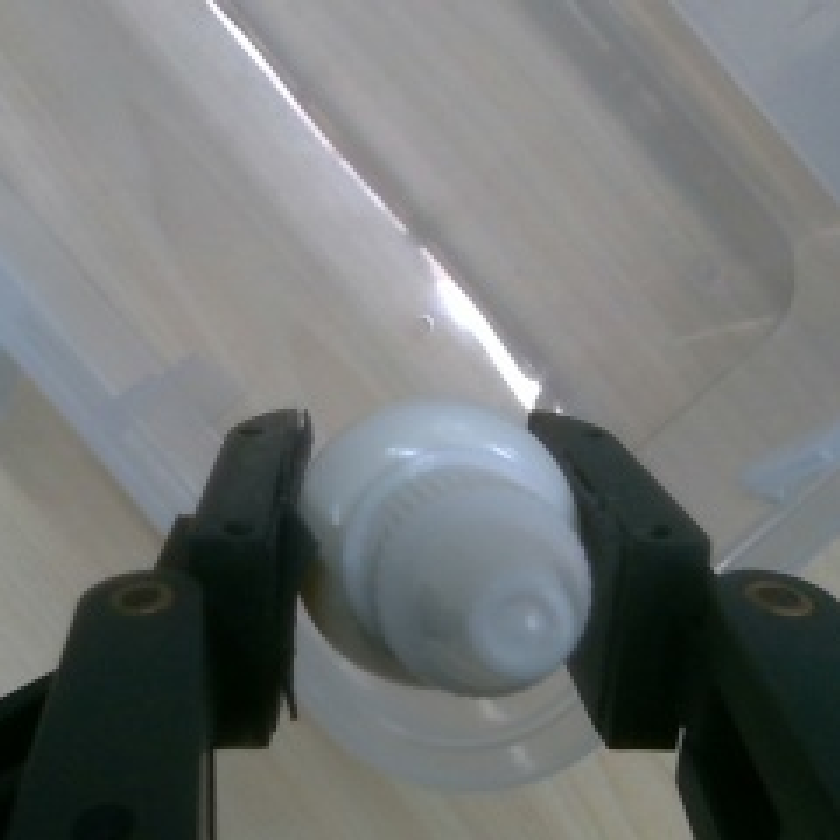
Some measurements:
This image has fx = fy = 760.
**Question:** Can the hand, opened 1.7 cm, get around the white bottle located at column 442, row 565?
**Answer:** No.

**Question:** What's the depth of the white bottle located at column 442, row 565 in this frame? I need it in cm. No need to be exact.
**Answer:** 7 cm.

